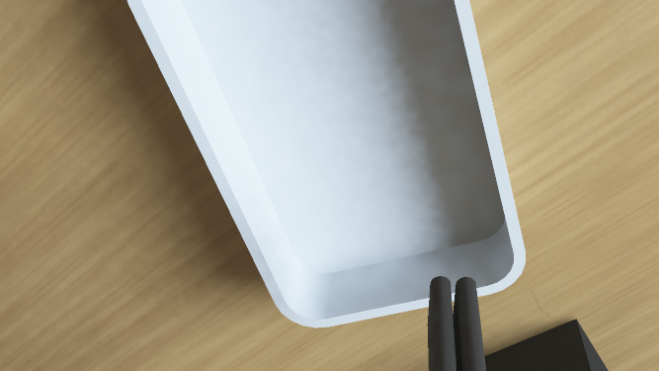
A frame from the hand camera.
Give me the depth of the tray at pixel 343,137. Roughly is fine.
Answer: 6 inches.
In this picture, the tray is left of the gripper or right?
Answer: Left.
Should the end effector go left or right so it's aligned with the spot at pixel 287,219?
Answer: Left.
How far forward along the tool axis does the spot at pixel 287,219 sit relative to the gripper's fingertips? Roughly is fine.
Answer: 2 inches.
